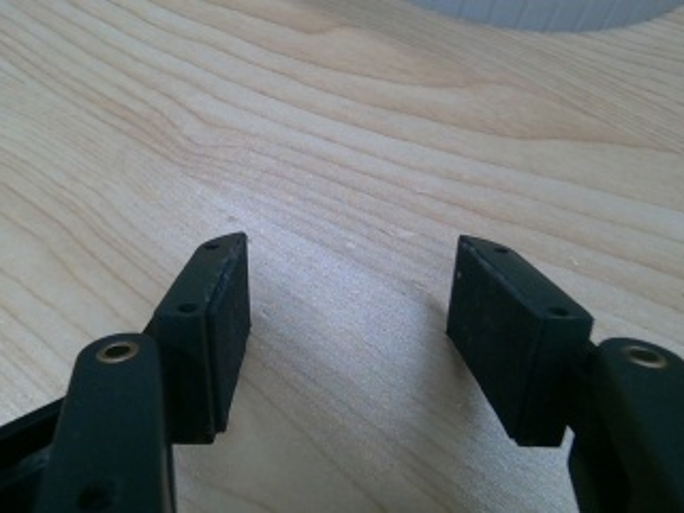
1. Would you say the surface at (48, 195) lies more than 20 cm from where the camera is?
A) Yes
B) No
B
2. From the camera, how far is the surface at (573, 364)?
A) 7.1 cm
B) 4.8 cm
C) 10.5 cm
A
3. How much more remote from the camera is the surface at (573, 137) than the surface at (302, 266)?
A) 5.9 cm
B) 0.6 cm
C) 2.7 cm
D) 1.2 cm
C
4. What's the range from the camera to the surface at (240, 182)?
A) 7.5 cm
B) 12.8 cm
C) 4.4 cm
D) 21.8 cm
B
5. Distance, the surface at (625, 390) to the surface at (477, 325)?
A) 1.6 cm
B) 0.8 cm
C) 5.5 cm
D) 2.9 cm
D
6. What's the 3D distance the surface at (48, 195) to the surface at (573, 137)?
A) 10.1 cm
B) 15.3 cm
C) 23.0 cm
B
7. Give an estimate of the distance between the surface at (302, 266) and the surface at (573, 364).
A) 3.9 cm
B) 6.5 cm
B
